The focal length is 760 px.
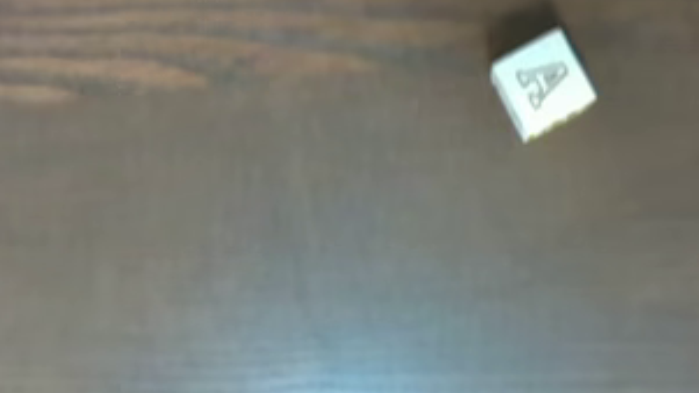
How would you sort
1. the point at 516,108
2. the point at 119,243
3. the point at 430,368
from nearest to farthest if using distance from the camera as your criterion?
the point at 516,108 < the point at 430,368 < the point at 119,243

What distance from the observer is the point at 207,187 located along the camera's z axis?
0.333 meters

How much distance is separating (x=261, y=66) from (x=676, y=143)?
179 mm

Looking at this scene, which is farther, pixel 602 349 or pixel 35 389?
pixel 35 389

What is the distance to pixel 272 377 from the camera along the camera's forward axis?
324 mm

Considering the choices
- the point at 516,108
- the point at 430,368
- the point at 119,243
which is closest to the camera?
the point at 516,108

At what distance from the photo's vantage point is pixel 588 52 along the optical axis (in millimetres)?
310

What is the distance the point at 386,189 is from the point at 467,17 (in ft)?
0.264

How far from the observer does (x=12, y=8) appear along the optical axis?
35.2 centimetres

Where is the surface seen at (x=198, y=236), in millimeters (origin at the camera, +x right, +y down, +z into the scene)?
(-64, 17, 333)

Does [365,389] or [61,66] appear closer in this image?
[365,389]

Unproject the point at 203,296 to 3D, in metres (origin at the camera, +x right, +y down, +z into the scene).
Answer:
(-0.062, 0.043, 0.331)

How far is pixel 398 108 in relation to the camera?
0.321 meters

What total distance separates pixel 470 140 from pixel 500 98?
0.85 inches

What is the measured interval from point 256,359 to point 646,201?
0.582ft

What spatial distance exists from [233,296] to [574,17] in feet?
0.613

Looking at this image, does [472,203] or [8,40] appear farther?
[8,40]

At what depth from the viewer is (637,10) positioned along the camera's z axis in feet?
1.008

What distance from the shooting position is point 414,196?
318mm

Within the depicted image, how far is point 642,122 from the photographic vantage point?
305mm

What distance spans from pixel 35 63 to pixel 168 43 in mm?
61

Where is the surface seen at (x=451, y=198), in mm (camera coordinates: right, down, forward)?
(44, 1, 316)

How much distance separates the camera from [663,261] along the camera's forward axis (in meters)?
0.300
